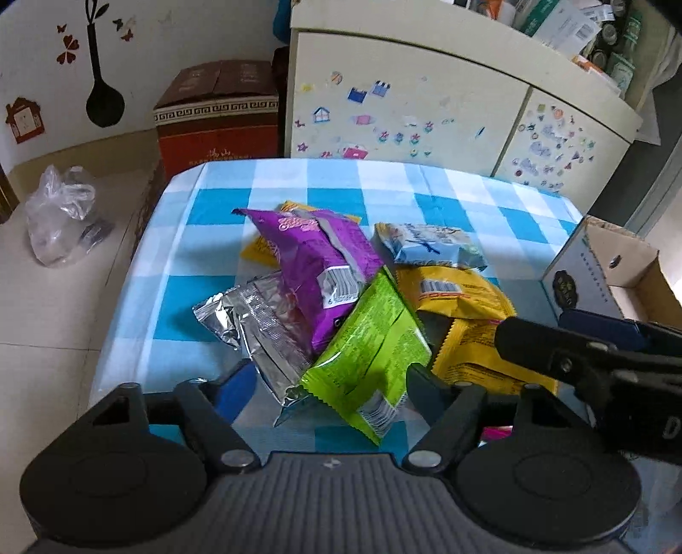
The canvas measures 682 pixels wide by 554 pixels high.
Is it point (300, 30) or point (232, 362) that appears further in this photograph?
point (300, 30)

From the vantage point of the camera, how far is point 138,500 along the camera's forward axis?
0.04 meters

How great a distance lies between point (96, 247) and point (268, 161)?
1.738 feet

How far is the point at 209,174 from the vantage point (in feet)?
0.99

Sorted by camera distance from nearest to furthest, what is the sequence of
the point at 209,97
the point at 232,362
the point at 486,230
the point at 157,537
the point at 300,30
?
the point at 157,537 < the point at 232,362 < the point at 300,30 < the point at 486,230 < the point at 209,97

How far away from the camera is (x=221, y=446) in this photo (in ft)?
0.21

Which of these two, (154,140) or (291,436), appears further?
(154,140)

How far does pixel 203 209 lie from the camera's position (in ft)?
0.88

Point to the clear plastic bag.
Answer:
[60, 213]

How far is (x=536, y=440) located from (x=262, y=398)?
0.499 feet

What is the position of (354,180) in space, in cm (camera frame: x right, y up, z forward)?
(2.4, 11.6, 31.3)

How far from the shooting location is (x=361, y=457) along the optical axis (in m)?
0.06

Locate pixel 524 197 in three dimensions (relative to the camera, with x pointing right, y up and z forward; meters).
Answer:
(0.256, 0.127, 0.353)

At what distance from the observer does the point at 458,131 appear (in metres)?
0.31

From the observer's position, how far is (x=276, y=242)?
0.18 m

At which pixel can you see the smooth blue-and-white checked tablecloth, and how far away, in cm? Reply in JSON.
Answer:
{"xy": [205, 205], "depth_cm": 27.2}

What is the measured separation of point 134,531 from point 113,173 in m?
1.01

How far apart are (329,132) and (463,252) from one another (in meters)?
0.19

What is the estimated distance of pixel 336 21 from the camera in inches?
8.14
